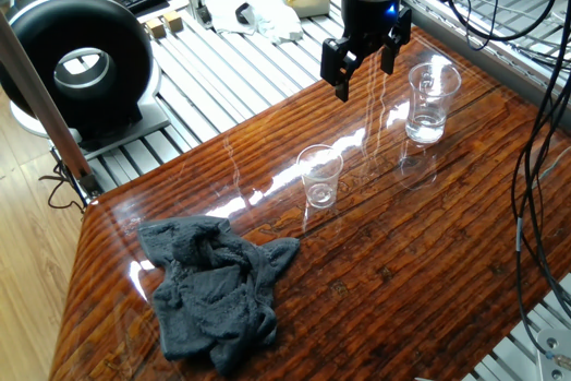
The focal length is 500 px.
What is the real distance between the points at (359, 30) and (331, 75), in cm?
6.7
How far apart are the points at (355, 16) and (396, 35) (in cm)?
12.6
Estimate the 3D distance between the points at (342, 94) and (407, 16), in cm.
13.6
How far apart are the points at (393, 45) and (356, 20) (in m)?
0.10
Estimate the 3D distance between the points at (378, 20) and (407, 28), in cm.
10.1
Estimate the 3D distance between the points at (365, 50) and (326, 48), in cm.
5.5
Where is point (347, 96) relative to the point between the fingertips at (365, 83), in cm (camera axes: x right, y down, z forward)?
-2.7, 2.4, -3.0
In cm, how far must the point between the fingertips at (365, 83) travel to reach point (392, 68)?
4.7
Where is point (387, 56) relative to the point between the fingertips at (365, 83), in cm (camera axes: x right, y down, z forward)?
3.2, -3.9, -0.3
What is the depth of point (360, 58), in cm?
66.8
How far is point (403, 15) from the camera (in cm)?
68.9
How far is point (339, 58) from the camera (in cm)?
64.6
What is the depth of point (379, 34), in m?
0.67
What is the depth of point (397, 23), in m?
0.71
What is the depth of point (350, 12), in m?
0.62
